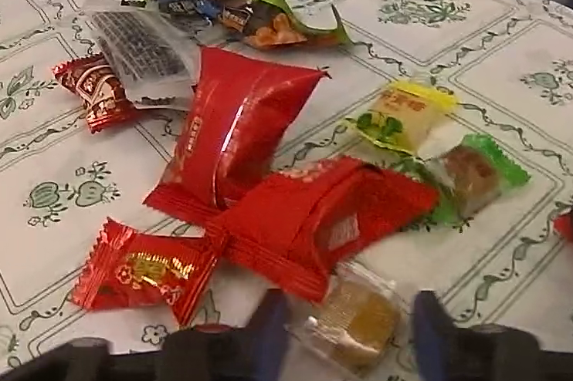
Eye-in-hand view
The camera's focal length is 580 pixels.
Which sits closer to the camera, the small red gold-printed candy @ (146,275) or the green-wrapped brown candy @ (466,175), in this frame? the small red gold-printed candy
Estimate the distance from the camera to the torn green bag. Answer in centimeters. 26.3 cm
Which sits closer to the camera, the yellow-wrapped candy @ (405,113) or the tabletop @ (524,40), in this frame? the yellow-wrapped candy
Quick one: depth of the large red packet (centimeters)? 17.5 cm
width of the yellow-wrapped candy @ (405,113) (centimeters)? 2.6 cm
